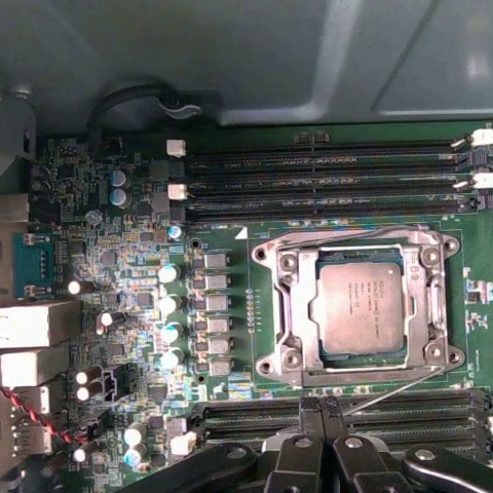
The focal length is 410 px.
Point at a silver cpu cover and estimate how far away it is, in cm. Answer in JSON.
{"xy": [295, 307], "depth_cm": 19.5}
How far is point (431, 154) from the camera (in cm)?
20.2
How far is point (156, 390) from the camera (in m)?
0.20
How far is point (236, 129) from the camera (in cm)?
20.3
